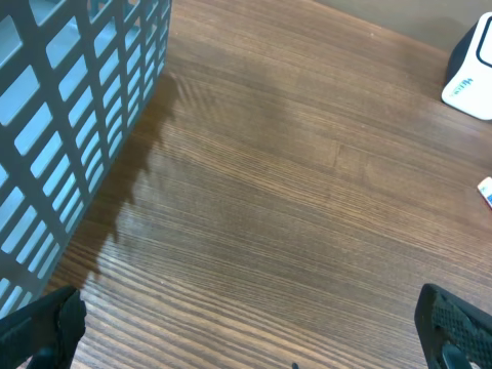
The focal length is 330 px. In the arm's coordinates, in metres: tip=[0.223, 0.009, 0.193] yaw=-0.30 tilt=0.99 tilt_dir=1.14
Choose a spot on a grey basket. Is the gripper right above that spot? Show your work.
Grey basket: pixel (41, 68)
Where the gripper would land: (199, 348)
Gap right in the image ≈ -0.088 m
Gap up in the image ≈ 0.095 m
Image right, in the arm's axes = (cos(yaw), sin(yaw)) = (cos(-0.30), sin(-0.30)) = (0.955, -0.296)
Image up, in the arm's axes = (-sin(yaw), cos(yaw)) = (0.296, 0.955)
Move = gap right * image right + gap up * image up = -0.088 * (0.955, -0.296) + 0.095 * (0.296, 0.955) = (-0.056, 0.117) m
Goal = tip + move = (0.223, 0.009) + (-0.056, 0.117) = (0.167, 0.126) m
Distance to move = sqrt((-0.056)^2 + 0.117^2) = 0.130 m
Lined up (within 0.02 m)? 0.130 >= 0.02, so no
